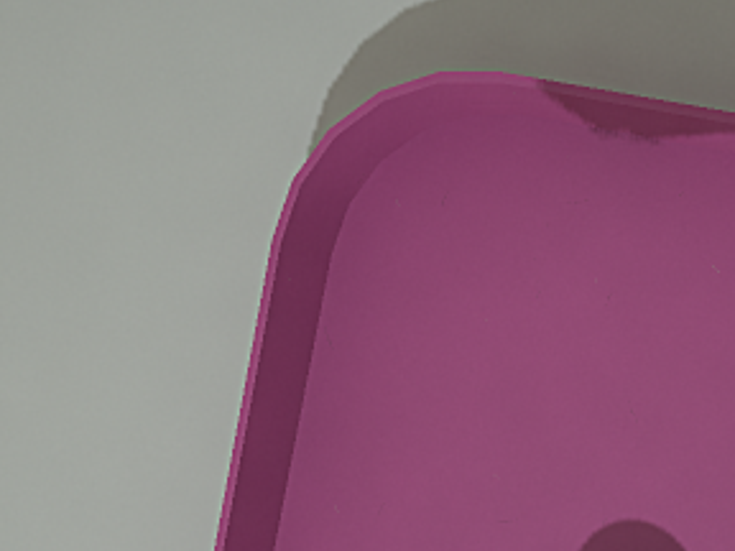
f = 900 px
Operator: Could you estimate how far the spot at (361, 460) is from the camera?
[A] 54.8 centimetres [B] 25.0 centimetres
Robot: B
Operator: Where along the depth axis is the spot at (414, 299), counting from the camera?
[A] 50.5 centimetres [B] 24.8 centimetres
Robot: B
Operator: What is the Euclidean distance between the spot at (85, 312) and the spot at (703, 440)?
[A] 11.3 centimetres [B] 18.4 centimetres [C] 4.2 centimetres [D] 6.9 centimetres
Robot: B
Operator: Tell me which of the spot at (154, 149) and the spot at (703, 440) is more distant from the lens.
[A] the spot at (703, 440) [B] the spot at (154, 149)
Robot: B
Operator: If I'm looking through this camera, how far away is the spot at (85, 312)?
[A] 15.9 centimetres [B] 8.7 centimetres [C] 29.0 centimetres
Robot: C
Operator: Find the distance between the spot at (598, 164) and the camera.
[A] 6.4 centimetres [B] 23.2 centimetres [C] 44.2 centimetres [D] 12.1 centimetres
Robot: B
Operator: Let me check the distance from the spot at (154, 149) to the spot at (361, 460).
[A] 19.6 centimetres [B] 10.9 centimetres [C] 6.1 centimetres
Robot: B
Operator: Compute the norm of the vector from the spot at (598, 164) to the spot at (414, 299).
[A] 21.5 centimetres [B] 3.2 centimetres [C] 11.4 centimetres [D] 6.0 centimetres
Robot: D
